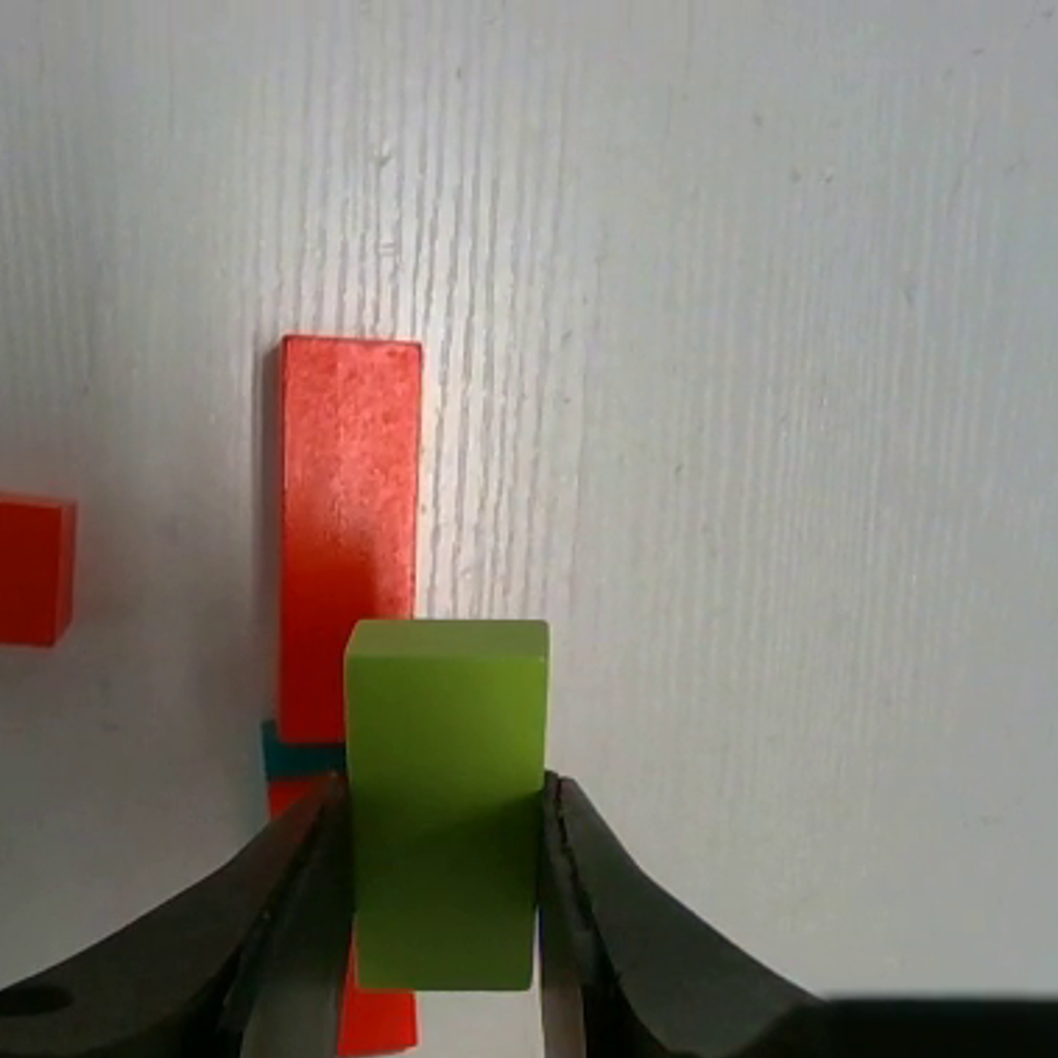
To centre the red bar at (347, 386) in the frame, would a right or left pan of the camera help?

Left

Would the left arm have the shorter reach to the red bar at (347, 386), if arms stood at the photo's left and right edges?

Yes

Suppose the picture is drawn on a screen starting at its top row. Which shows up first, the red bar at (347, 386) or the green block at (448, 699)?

The red bar

